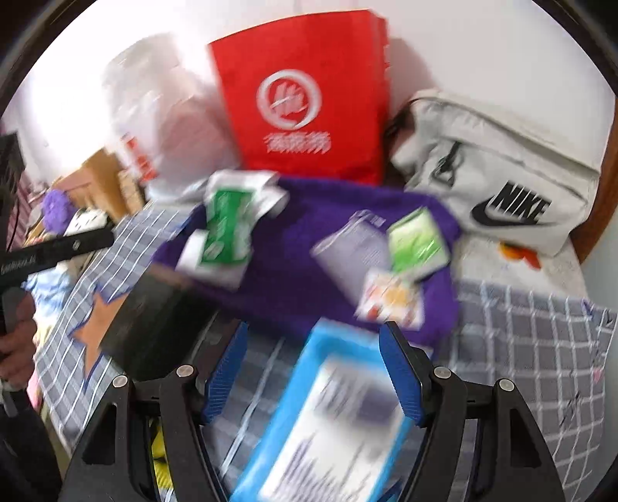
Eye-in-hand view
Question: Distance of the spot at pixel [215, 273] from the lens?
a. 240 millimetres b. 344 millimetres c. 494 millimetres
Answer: a. 240 millimetres

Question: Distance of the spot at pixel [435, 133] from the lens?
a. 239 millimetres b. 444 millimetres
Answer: a. 239 millimetres

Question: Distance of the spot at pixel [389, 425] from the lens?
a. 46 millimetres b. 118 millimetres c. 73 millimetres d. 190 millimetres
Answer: b. 118 millimetres

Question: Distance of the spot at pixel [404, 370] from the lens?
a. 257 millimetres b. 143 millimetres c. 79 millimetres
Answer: c. 79 millimetres

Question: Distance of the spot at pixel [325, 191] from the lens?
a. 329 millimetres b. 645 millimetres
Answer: a. 329 millimetres

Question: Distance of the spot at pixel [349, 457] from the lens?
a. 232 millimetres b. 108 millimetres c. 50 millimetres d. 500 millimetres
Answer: b. 108 millimetres

